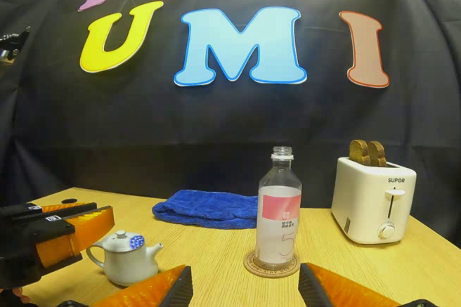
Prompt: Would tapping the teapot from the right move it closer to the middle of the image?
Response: no

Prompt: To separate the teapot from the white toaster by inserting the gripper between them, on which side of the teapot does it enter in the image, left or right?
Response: right

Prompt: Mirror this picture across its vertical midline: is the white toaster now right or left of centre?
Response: left

